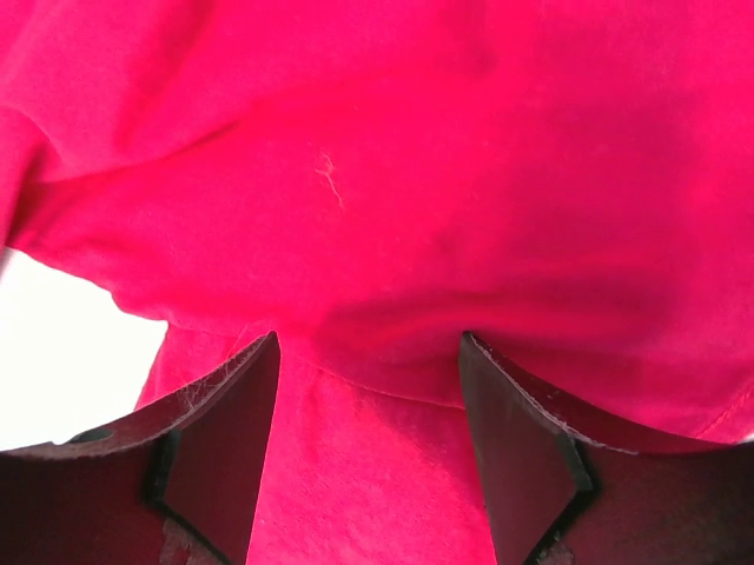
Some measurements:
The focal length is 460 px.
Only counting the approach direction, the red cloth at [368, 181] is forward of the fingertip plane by 4.3 cm.
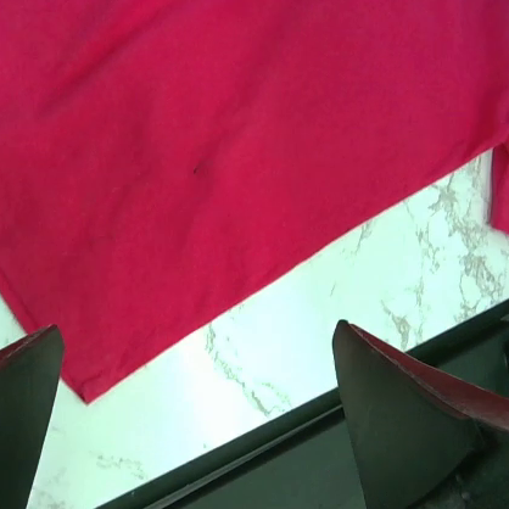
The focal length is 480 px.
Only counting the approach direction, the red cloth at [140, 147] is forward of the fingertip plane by 18.8 cm.
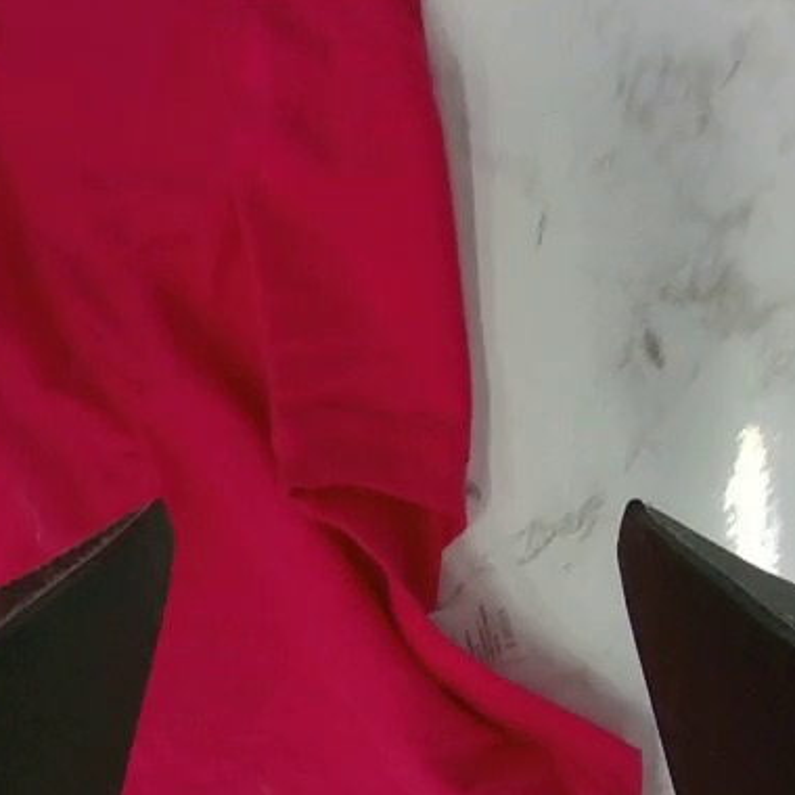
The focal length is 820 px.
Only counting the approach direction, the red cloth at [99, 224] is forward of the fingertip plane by 19.1 cm.
